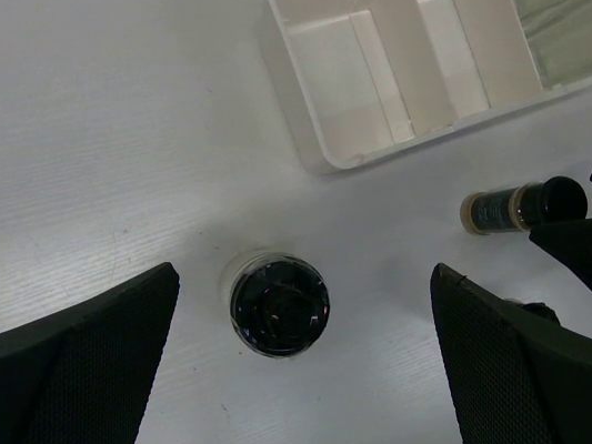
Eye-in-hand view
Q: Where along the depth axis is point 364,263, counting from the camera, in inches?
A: Point 364,263 sits about 14.7 in away.
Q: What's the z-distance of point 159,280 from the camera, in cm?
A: 13.5 cm.
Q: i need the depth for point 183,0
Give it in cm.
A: Looks like 35.1 cm.
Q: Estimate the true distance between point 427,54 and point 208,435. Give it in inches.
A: About 13.3 in apart.
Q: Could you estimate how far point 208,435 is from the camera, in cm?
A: It's about 33.9 cm away.
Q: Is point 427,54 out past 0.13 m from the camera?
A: yes
